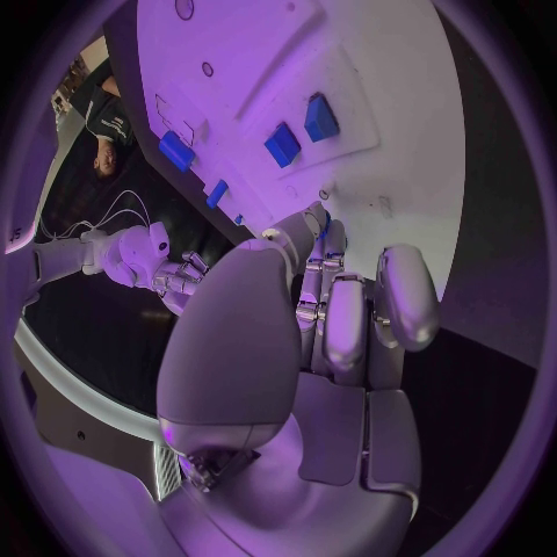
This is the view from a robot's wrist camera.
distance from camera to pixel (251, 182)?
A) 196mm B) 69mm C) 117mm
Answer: A
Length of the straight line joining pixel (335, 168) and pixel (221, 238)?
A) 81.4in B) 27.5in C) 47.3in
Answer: C
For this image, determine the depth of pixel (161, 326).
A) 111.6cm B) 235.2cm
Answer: A
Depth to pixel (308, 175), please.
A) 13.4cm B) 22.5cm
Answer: A
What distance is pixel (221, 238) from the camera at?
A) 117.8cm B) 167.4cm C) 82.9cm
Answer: A
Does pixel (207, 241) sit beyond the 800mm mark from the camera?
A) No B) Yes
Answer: B
